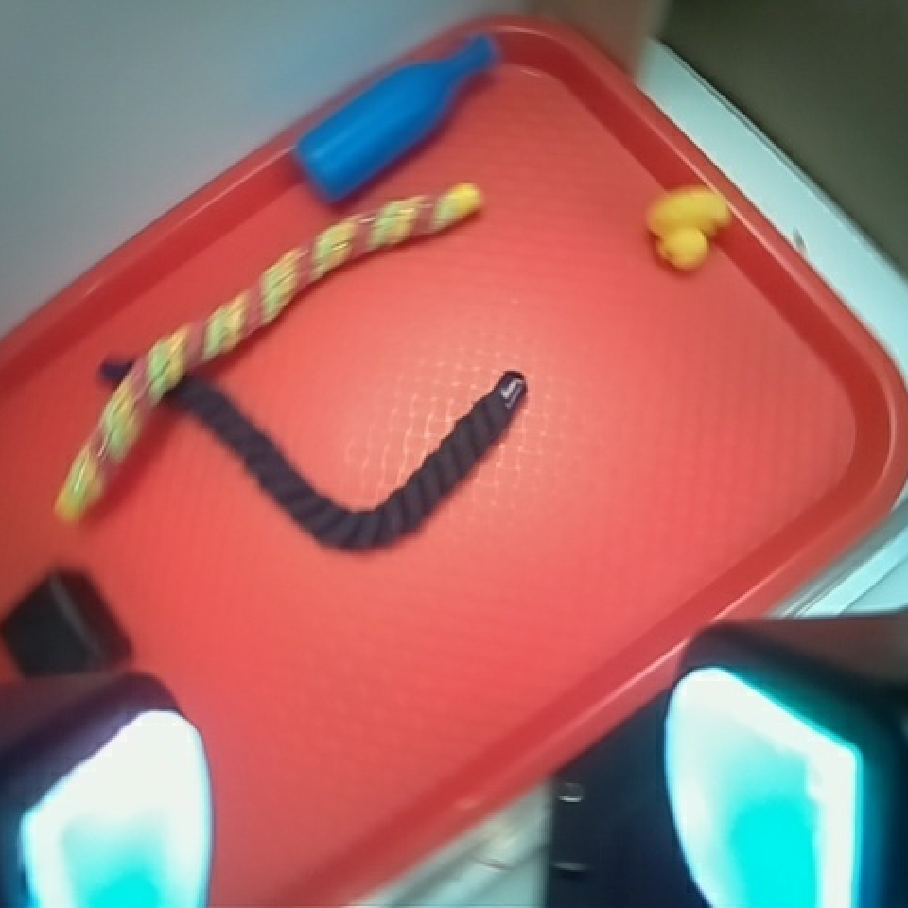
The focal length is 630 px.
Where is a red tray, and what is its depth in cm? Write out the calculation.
Pixel: (708, 439)
Opposite edges: (188, 201), (593, 739)
Size in the image = √((593 - 188)² + (739 - 201)²) = 673 px
Physical size ≈ 29.8 cm
Depth = focal length × physical size / size in the image = 630 × 29.8 / 673 = 27.9 cm
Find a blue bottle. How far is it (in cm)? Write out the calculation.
Pixel: (401, 108)
Opposite edges: (380, 82), (421, 138)
Size in the image = √((421 - 380)² + (138 - 82)²) = 69 px
Physical size ≈ 3.2 cm
Depth = focal length × physical size / size in the image = 630 × 3.2 / 69 = 29.2 cm
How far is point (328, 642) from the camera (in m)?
0.265
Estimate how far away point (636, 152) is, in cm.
28.7
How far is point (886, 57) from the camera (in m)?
0.216
